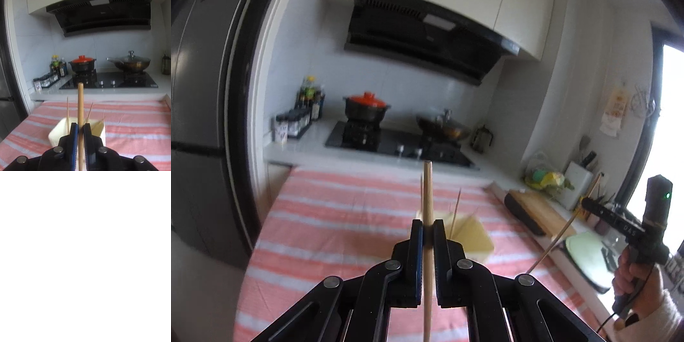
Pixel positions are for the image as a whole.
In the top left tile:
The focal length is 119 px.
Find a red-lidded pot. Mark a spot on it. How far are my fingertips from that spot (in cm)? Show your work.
Where the fingertips would meet: at (80, 127), depth ≈ 12.9 cm
Red-lidded pot: at (83, 63), depth ≈ 95.1 cm
Forward = object depth - fingertip depth = 95.1 - 12.9 = 82.2 cm
Right of the fingertips ≈ 2.6 cm
Down from the fingertips ≈ -28.9 cm
Total distance = sqrt(forward^2 + right^2 + down^2) = sqrt(82.2^2 + 2.6^2 + (-28.9)^2) = 87.2 cm
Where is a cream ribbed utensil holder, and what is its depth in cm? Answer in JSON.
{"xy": [57, 134], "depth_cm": 38.5}
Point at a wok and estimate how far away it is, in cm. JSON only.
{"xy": [129, 63], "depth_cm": 77.1}
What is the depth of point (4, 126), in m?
1.289
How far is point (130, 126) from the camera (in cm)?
49.7
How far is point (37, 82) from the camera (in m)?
0.952
